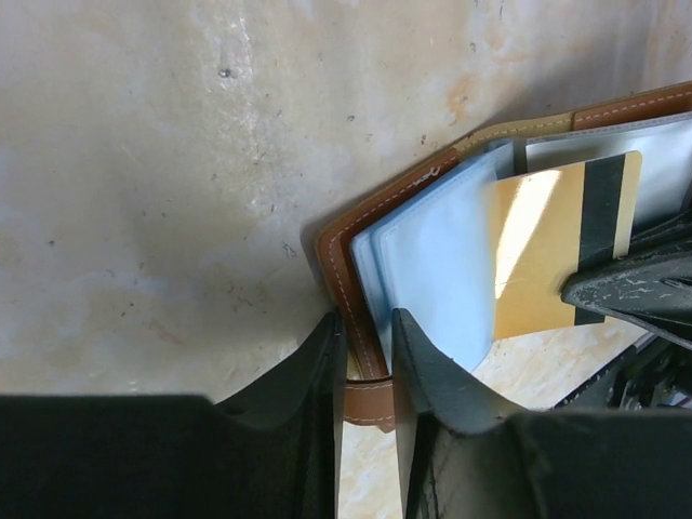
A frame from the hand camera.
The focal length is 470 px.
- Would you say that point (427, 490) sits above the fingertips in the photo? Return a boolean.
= False
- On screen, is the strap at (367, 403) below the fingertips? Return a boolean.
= True
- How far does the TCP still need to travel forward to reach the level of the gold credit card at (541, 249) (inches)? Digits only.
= 1.4
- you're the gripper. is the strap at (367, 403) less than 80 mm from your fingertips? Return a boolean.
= True
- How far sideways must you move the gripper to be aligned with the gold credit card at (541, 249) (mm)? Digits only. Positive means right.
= 66
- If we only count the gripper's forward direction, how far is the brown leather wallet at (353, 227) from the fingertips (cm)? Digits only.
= 1.4
